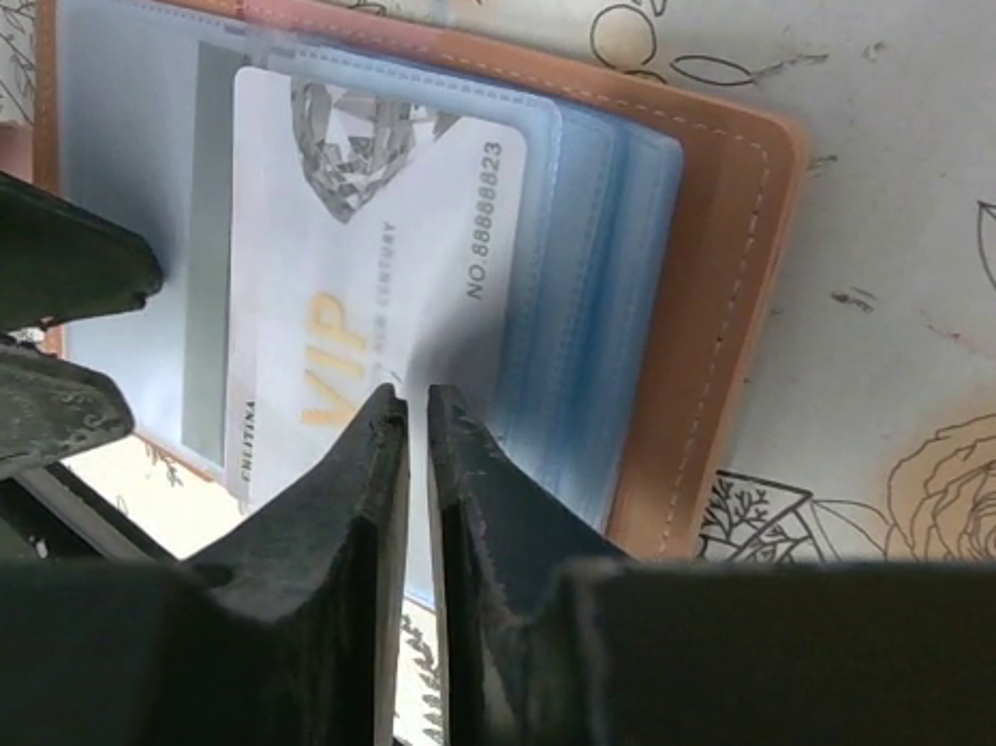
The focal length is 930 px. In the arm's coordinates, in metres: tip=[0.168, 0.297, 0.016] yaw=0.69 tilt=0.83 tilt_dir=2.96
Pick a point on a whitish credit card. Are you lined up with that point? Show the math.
Whitish credit card: at (364, 251)
Where the gripper would land, going straight down: (432, 399)
Gap right in the image ≈ -0.013 m
Gap up in the image ≈ 0.024 m
Image right, in the arm's axes = (cos(yaw), sin(yaw)) = (cos(0.69), sin(0.69)) = (0.771, 0.637)
Image up, in the arm's axes = (-sin(yaw), cos(yaw)) = (-0.637, 0.771)
Move = gap right · image right + gap up · image up = -0.013 · (0.771, 0.637) + 0.024 · (-0.637, 0.771) = (-0.025, 0.010) m
Goal = tip + move = (0.168, 0.297) + (-0.025, 0.010) = (0.143, 0.307) m
Length of the move = √((-0.025)² + 0.010²) = 0.027 m
Lined up (within 0.02 m)? 0.027 ≥ 0.02, so no
